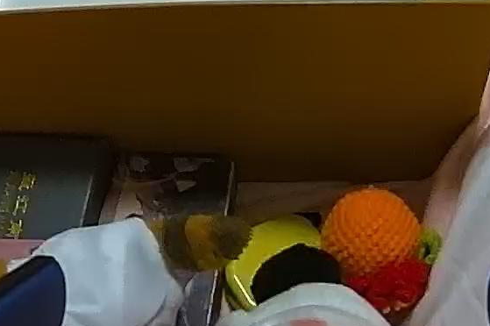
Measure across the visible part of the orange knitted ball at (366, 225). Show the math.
Actual size ≈ 3.3 cm
Endpoints: (353, 191), (382, 265)
Size in pixels = √((382 - 353)² + (265 - 191)²) = 79 px
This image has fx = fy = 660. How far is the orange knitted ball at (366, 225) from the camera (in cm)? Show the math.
Distance = focal length · actual size / size in pixels = 660 · 3.3 / 79 = 27.6 cm
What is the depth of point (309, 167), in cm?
31.1
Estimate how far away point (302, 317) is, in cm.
18.7
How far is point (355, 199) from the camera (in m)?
0.268
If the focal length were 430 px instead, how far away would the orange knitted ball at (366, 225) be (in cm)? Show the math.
Distance = focal length · actual size / size in pixels = 430 · 3.3 / 79 = 18.0 cm
